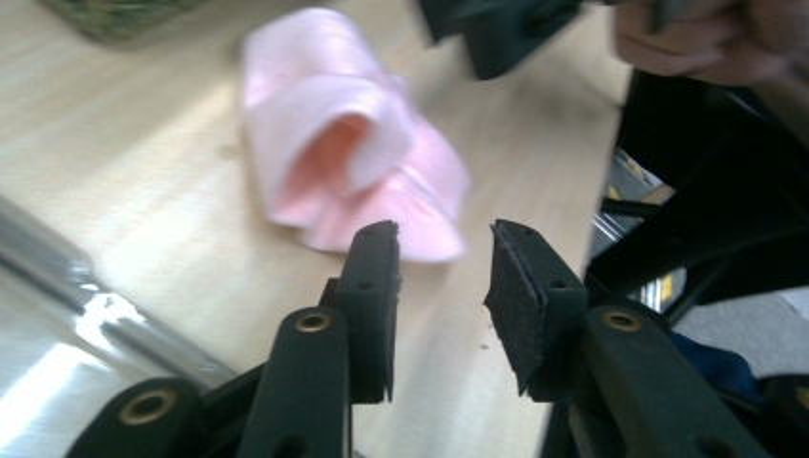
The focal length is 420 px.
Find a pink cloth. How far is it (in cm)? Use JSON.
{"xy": [357, 166], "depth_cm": 13.3}
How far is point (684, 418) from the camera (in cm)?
4.9
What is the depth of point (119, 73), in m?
0.131
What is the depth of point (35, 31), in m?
0.123
